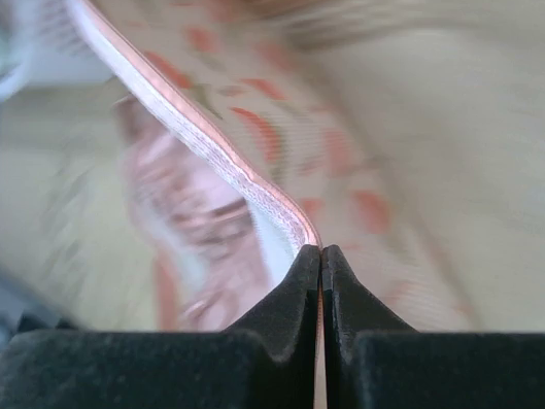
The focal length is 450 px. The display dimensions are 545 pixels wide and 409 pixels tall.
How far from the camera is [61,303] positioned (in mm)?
538

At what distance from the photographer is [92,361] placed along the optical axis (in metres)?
0.035

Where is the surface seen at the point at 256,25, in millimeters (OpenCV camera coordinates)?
(-11, -128, 321)

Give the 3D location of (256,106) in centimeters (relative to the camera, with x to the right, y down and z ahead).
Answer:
(-0.9, -5.6, 25.7)

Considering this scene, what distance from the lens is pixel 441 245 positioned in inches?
10.23

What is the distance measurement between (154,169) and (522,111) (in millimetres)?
280

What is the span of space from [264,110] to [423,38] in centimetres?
11.0

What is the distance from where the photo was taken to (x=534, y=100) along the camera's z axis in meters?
0.227

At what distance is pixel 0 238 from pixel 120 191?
10.84 inches

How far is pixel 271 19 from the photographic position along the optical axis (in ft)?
1.108

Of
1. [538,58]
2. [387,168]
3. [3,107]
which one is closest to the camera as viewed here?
[538,58]

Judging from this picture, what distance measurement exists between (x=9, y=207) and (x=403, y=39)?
553mm

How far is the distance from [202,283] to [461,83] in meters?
0.244

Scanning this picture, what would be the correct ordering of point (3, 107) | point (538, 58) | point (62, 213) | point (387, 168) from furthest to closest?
point (3, 107)
point (62, 213)
point (387, 168)
point (538, 58)

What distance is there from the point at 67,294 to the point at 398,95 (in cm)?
43.4

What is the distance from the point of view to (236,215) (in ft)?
1.104

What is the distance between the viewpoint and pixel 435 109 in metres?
0.262

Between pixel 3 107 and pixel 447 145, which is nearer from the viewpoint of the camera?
pixel 447 145

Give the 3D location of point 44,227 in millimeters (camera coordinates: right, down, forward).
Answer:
(-267, 27, 559)

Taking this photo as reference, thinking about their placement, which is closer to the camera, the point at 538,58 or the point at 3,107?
the point at 538,58

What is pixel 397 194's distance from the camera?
0.278m

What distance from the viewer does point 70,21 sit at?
399 mm
